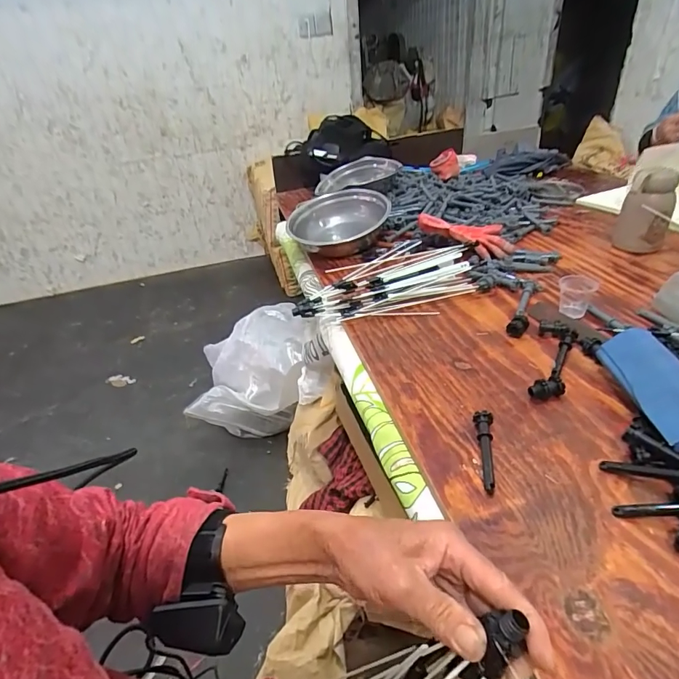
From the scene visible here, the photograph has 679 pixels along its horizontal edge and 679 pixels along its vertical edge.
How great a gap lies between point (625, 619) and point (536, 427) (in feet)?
0.642

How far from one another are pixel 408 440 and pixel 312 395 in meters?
0.670

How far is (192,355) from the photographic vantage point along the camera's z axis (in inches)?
88.18

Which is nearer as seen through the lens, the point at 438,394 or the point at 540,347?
the point at 438,394

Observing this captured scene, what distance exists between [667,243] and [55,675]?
3.632 ft

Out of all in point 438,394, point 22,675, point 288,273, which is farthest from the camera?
point 288,273

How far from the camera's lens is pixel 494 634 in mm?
249

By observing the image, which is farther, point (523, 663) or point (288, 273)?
point (288, 273)

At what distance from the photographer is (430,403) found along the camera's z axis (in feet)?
1.717

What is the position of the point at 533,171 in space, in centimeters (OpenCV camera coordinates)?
(60.9, -52.7, 135.0)

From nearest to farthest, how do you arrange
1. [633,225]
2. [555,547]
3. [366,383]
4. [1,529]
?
[1,529] → [555,547] → [366,383] → [633,225]

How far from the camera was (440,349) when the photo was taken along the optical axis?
61.4 centimetres

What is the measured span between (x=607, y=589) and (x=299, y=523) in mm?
244

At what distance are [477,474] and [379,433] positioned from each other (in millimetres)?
129

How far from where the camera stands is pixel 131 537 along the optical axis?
348 millimetres

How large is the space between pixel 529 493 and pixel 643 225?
646 millimetres

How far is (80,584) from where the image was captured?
0.298 metres

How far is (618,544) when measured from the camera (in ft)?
1.191

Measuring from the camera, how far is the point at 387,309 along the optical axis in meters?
0.717

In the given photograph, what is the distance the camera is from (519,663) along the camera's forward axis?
253mm

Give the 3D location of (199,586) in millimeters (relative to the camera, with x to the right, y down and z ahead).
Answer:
(-108, 191, 334)

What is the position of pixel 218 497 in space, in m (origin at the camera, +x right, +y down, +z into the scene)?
(-0.108, 0.141, 0.383)

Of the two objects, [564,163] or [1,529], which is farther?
[564,163]
